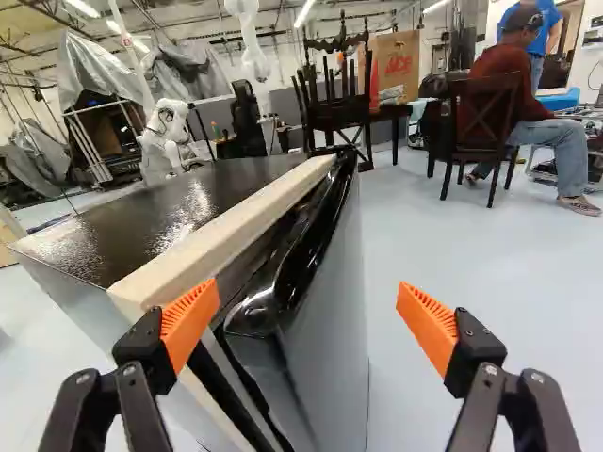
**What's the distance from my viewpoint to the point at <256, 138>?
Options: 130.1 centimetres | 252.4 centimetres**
252.4 centimetres

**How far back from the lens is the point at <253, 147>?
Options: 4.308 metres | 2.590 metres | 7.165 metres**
2.590 metres

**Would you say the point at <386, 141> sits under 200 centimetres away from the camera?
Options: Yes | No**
No

